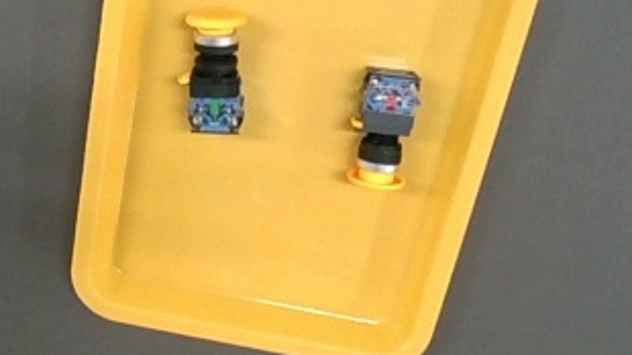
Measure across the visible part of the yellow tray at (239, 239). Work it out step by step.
True size: about 26.5 cm
Edges: (96, 69), (490, 146)
Size in the image = sqrt((490 - 96)^2 + (146 - 69)^2) = 401 px
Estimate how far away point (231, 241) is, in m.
0.586
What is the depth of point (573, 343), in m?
0.591
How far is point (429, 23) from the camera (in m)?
0.519
